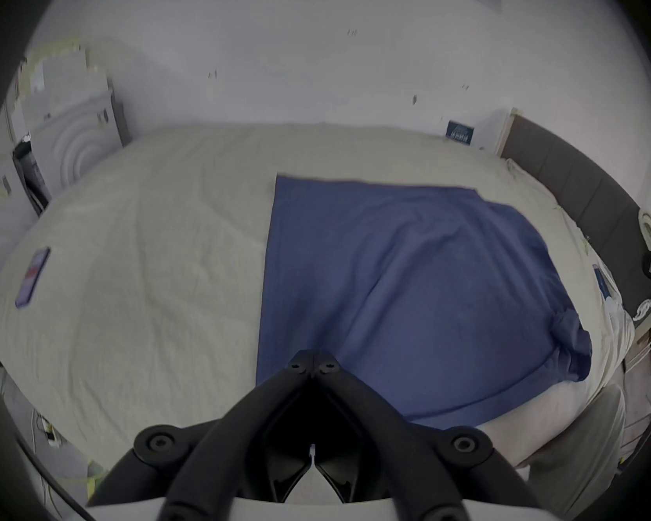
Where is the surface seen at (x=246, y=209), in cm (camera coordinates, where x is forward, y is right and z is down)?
(37.1, -14.0, -9.1)

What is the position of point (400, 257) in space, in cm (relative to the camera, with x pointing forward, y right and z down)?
(32.9, 11.5, -0.5)

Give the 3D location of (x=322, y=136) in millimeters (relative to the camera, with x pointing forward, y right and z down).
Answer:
(695, -5, -431)

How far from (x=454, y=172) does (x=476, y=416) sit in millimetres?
671

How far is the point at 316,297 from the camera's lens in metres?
0.268

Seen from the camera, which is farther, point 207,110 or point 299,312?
point 207,110

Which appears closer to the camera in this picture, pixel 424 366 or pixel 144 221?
pixel 424 366

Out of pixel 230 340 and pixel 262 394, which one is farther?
pixel 230 340

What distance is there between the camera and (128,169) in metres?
0.476

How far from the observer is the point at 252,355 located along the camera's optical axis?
0.212 meters

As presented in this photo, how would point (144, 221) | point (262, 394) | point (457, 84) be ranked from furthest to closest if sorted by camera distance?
point (457, 84) > point (144, 221) > point (262, 394)

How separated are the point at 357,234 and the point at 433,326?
18.1 centimetres

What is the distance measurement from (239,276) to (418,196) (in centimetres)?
40.1

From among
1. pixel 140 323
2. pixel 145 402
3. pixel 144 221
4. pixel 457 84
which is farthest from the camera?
pixel 457 84

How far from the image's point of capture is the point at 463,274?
320 millimetres

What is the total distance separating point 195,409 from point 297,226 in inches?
11.41

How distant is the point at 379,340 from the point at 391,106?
108.3 cm

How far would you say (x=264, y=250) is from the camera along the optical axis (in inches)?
12.28

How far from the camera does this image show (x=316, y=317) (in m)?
0.251

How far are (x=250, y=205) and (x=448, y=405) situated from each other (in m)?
0.423

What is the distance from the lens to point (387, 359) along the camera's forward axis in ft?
0.738

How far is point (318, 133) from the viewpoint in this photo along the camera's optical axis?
28.62 inches

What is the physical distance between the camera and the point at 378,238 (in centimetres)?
35.2
